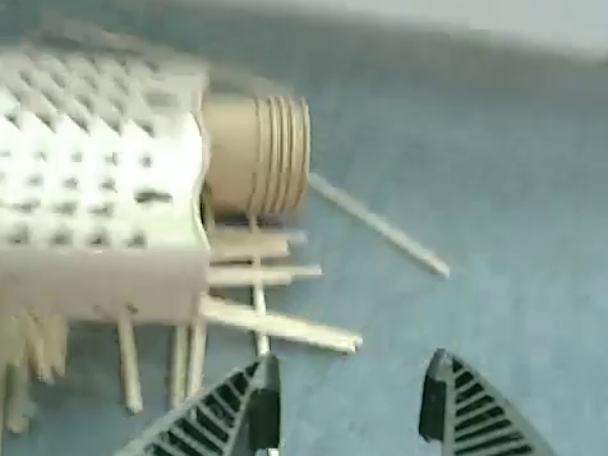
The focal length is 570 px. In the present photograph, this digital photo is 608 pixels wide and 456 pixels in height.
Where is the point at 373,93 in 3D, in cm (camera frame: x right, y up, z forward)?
(5.0, 9.6, 41.8)

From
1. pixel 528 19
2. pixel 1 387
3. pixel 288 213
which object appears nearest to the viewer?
pixel 1 387

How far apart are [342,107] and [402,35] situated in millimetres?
108

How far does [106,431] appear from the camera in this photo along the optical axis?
278 millimetres

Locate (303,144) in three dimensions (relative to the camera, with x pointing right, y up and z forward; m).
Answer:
(0.000, 0.050, 0.352)

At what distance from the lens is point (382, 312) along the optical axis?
1.076ft

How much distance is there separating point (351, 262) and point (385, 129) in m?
0.110

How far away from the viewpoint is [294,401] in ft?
0.973

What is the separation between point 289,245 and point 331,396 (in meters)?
0.093

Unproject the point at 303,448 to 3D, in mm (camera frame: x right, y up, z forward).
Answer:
(0, -111, 285)

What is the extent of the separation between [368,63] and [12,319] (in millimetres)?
297

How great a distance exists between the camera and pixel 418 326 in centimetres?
32.8

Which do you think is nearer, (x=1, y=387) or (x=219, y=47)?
(x=1, y=387)

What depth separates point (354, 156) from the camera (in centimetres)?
38.3

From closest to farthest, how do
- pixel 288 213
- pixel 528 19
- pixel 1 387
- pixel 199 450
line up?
pixel 199 450 < pixel 1 387 < pixel 288 213 < pixel 528 19

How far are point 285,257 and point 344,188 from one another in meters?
0.063

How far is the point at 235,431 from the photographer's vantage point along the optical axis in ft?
0.335

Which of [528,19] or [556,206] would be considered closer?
[556,206]

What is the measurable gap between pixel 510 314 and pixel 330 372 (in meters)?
0.118

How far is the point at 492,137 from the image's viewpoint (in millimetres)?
412

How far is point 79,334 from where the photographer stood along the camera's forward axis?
299 millimetres

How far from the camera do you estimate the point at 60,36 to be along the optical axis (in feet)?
1.364

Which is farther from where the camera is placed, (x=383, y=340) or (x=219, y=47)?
(x=219, y=47)
